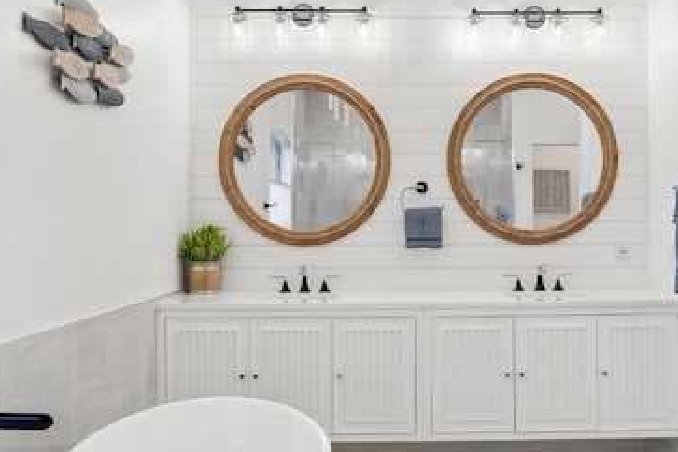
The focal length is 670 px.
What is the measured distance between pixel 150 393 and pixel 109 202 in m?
1.00

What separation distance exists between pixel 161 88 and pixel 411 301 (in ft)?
5.46

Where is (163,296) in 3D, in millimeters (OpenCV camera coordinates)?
(-875, 355, 3553)

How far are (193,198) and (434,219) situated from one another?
54.0 inches

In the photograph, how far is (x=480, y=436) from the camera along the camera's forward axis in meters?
3.26

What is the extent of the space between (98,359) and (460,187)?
2.03 metres

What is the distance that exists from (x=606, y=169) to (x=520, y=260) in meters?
0.72

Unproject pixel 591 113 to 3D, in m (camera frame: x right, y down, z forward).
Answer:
(1.44, -0.65, 3.69)

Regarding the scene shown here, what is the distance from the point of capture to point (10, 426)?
5.37 ft

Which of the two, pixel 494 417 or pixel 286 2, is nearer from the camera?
pixel 494 417

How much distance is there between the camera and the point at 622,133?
3.70 meters

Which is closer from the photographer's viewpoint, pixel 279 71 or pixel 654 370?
pixel 654 370

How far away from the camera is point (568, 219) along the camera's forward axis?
371 cm

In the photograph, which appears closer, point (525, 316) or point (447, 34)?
point (525, 316)

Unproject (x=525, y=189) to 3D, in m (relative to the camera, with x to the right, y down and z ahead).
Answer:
(1.07, -0.21, 3.75)

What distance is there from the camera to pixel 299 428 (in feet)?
7.45

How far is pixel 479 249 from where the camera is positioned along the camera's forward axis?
377 centimetres

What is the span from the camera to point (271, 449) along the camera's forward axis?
2309mm

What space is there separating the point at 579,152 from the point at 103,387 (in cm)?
269

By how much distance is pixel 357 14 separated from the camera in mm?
3838

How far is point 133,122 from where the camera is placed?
10.5 ft
